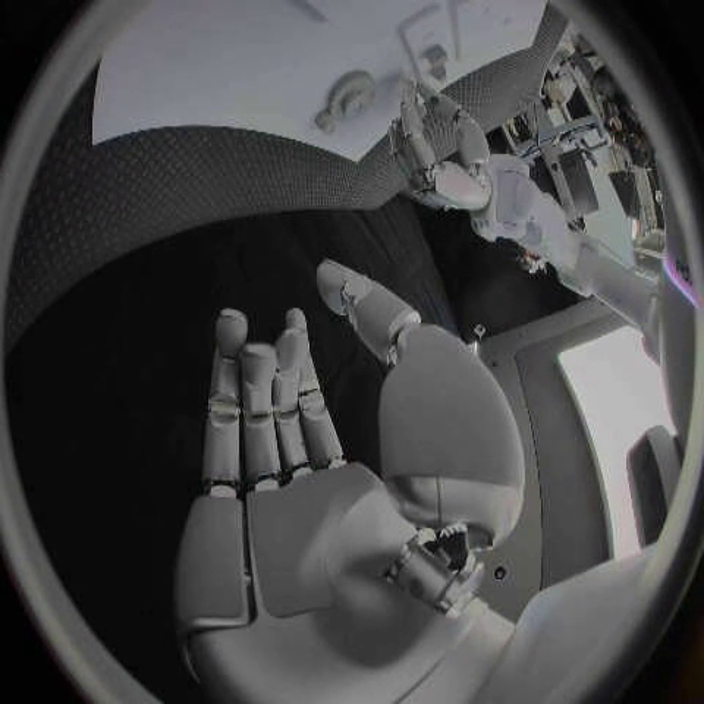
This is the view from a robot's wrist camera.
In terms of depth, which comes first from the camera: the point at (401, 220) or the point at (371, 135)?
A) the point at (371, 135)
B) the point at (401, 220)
A) the point at (371, 135)
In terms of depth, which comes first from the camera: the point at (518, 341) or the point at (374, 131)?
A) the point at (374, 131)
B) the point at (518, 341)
A) the point at (374, 131)
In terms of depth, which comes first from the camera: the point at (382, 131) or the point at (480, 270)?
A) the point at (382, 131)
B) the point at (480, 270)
A) the point at (382, 131)
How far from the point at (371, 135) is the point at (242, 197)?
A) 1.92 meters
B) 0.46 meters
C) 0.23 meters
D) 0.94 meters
C) 0.23 meters
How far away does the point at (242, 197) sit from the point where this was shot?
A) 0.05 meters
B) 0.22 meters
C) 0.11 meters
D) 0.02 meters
B) 0.22 meters
